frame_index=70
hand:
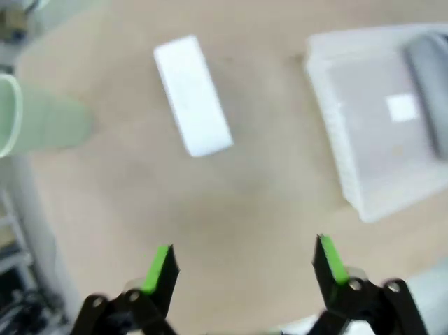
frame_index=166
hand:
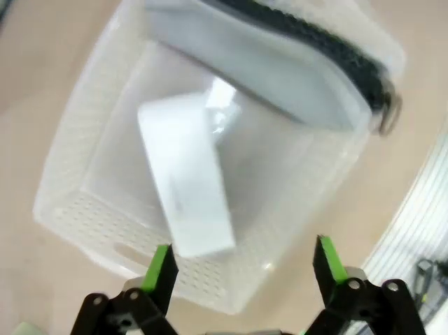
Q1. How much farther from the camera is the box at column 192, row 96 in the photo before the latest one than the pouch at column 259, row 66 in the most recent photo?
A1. 8.9 cm

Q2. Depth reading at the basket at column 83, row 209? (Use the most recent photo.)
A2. about 22.7 cm

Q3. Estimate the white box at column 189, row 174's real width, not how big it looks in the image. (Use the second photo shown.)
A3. about 5.1 cm

